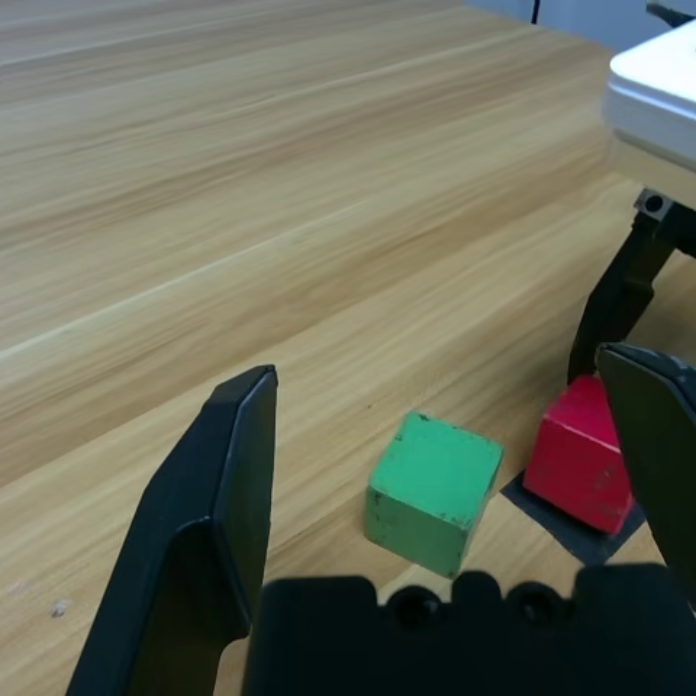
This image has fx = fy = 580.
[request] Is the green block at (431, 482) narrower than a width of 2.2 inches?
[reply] Yep.
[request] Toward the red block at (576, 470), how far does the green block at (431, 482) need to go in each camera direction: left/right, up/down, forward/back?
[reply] Right by 2.3 inches, up by 0.0 inches, forward by 0.6 inches.
